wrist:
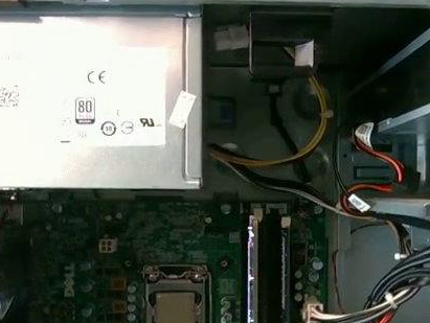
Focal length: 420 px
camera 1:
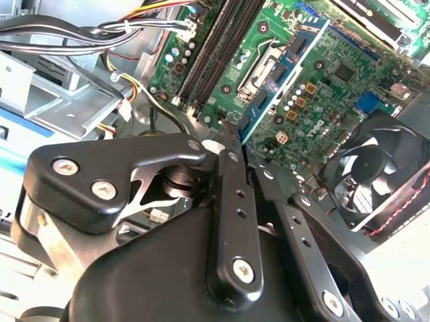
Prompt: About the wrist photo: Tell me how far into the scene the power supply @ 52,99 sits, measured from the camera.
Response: That's 19 centimetres.

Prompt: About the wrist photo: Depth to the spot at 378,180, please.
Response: 33 centimetres, roughly.

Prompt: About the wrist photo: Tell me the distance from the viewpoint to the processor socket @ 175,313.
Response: Close to 31 centimetres.

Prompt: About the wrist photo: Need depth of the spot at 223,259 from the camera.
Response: Around 32 centimetres.

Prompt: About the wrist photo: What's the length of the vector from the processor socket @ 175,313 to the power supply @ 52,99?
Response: Looks like 19 centimetres.

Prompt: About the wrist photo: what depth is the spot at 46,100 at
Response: Close to 19 centimetres.

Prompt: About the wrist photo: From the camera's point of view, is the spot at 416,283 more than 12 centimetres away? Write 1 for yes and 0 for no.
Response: 1

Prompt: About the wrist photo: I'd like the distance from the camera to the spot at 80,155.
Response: The depth is 18 centimetres.

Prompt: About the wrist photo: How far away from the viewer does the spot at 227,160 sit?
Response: About 31 centimetres.

